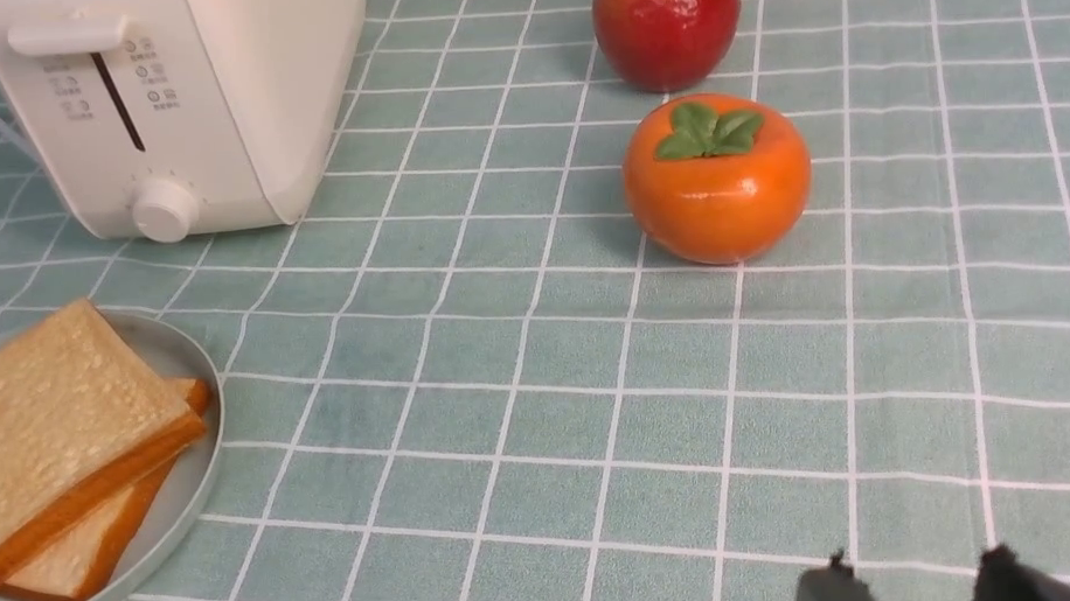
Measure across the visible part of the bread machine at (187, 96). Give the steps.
Real size ≈ 17.4 cm
Edge pixels: (5, 96), (341, 96)
Size in pixels = 341 - 5 = 336 px
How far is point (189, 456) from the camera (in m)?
0.47
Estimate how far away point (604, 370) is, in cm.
47.3
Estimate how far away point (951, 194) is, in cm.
50.7
